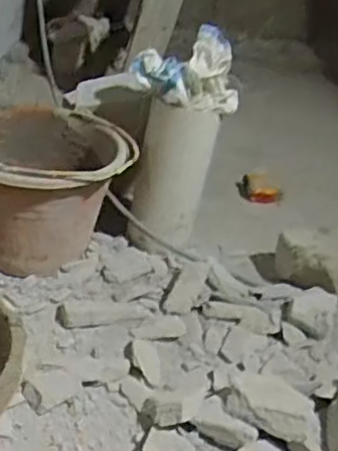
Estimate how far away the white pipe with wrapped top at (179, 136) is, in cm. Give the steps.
Edges: (208, 24), (176, 245)
Actual span ≈ 36.6 cm
Span in pixels = √((208 - 176)² + (245 - 24)²) = 223 px
Focal length ≈ 640 px
Distance from the camera = focal length × actual span / span in pixels = 640 × 36.6 / 223 = 105.0 cm
